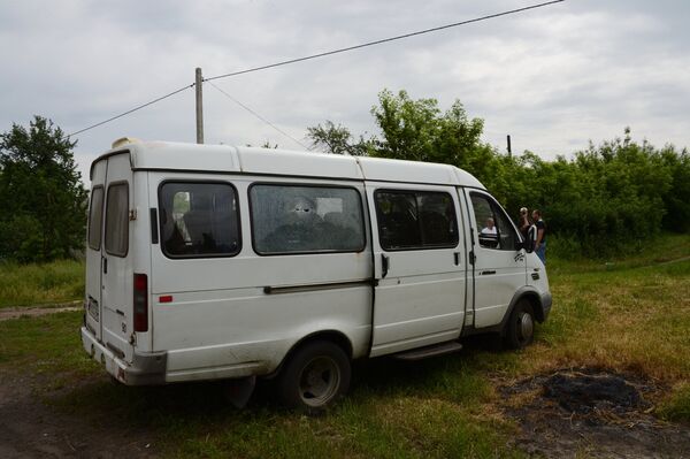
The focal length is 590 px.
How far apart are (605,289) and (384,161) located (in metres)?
7.59

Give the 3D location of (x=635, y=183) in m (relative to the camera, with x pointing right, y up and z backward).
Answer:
(14.62, 2.32, -29.80)

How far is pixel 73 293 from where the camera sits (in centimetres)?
1491

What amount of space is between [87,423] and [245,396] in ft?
4.80

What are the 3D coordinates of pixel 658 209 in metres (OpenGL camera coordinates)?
(13.87, 0.87, -26.20)

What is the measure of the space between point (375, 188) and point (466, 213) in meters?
1.31

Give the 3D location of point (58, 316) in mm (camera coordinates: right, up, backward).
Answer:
(-5173, -1576, -10672)

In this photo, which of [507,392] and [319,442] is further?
[507,392]

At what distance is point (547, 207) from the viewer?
22.5 m

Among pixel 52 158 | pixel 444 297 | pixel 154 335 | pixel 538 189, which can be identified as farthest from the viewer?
pixel 52 158

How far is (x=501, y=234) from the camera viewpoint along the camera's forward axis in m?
6.85

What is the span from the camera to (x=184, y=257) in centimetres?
439

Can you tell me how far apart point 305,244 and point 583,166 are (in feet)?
102

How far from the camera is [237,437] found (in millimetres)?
4531

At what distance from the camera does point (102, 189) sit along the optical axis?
17.0 feet

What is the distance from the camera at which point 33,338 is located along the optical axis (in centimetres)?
882

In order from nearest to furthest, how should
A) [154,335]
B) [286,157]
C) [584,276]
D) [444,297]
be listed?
[154,335] < [286,157] < [444,297] < [584,276]

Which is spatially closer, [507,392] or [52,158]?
[507,392]

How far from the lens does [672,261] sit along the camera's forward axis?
20.5 m

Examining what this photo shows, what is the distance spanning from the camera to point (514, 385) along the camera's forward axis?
19.1 ft

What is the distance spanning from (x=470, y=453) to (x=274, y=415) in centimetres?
166

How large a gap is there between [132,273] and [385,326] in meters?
2.35

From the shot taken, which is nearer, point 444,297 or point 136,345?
point 136,345
